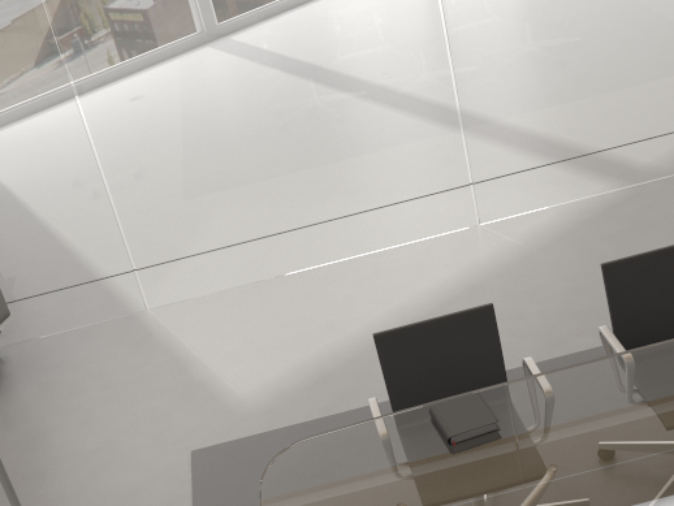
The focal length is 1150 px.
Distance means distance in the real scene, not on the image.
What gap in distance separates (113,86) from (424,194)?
173 cm

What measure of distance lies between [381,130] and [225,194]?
0.88 meters

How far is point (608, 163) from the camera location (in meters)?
6.33

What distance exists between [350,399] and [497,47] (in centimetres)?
208

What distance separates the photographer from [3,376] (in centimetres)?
599

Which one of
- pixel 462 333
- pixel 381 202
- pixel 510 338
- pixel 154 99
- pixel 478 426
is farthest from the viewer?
pixel 381 202

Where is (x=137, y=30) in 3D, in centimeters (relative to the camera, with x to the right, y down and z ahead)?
(-98, -109, 572)

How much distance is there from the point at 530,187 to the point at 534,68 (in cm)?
66

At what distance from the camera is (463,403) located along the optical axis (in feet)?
11.4

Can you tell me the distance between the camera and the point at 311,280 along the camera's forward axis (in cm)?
622

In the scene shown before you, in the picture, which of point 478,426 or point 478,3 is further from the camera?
point 478,3

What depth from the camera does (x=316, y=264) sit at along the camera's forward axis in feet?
20.8

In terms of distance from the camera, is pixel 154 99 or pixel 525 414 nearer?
pixel 525 414

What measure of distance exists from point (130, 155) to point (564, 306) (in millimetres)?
2321

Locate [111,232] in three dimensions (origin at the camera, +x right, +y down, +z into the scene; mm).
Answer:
(-1196, -109, 6117)

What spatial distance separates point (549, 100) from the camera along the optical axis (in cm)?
614

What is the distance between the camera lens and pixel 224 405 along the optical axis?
5.25 metres

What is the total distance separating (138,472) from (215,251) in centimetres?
165

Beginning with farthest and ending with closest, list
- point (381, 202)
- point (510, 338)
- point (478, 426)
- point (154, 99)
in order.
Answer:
point (381, 202) → point (154, 99) → point (510, 338) → point (478, 426)

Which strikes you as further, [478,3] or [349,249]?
[349,249]

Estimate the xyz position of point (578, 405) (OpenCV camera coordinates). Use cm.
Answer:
(72, 45, 341)

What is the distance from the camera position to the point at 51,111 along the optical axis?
5824mm

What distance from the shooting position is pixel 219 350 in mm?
5730
